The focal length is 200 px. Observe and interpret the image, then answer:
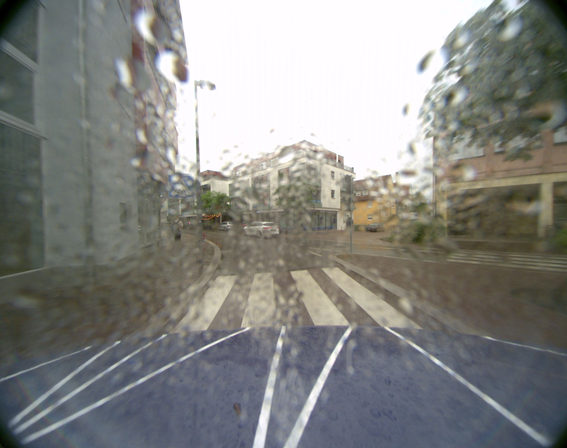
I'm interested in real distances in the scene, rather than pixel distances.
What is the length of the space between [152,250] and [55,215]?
6.22 meters

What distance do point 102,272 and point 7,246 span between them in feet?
6.34

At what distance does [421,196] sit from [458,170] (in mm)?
41693

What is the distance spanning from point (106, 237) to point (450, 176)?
16.3 m

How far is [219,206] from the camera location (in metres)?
33.0

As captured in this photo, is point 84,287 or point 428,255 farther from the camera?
point 428,255

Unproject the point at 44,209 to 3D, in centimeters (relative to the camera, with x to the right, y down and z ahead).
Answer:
(-539, -38, 447)

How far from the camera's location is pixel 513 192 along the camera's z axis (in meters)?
13.2

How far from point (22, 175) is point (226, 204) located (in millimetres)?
32587

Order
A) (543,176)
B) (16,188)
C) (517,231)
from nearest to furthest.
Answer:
(16,188)
(543,176)
(517,231)

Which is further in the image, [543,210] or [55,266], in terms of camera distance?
[543,210]

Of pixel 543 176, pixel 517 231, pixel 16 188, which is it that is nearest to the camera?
pixel 16 188

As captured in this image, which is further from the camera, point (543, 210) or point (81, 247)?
point (543, 210)

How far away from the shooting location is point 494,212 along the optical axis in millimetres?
16885

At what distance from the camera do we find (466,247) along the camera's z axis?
10.5 meters

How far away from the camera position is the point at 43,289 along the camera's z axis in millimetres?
4394

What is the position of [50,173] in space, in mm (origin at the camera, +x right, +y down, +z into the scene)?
(-5240, -1181, 4461)

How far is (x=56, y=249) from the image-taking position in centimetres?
450

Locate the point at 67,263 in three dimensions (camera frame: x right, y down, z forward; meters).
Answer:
(-4.96, 0.84, 4.55)

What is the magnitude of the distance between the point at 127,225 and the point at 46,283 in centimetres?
232

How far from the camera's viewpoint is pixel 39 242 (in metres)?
4.38

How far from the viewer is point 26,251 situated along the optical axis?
4435 millimetres

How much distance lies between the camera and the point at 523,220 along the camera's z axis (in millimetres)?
14222
